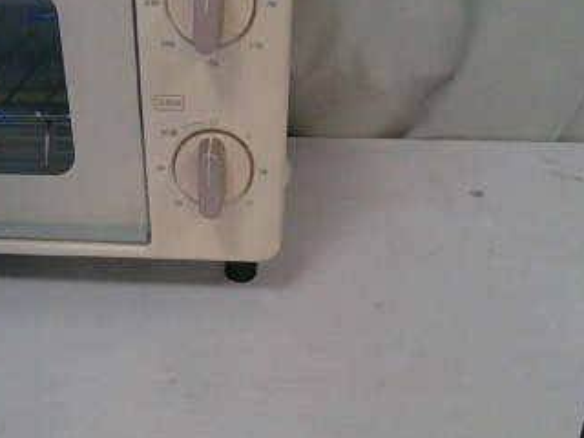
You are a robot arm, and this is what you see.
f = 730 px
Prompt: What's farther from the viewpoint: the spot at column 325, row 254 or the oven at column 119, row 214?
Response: The spot at column 325, row 254

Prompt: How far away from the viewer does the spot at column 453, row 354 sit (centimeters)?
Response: 36cm

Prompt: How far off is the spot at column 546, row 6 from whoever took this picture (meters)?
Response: 0.51m

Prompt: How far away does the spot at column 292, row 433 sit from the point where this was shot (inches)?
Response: 12in

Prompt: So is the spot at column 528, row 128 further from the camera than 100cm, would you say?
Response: No

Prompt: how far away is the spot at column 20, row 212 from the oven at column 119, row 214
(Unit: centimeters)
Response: 5cm

